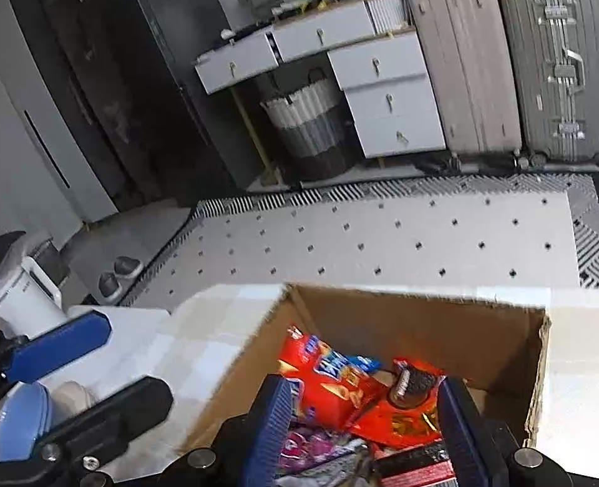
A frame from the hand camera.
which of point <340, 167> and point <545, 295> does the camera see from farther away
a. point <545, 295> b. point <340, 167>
b
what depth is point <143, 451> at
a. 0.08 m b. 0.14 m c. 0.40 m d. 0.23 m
c
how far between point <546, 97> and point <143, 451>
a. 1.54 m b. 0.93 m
a
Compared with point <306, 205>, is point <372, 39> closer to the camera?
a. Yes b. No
a
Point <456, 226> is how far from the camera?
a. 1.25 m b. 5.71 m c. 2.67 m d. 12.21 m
a
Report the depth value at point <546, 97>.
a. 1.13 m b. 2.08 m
a
